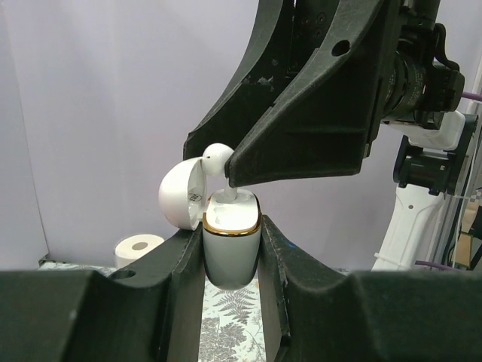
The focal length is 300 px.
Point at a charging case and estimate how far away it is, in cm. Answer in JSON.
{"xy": [231, 224], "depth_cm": 10.7}
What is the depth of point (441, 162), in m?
0.446
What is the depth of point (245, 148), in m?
0.124
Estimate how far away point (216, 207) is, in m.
0.118
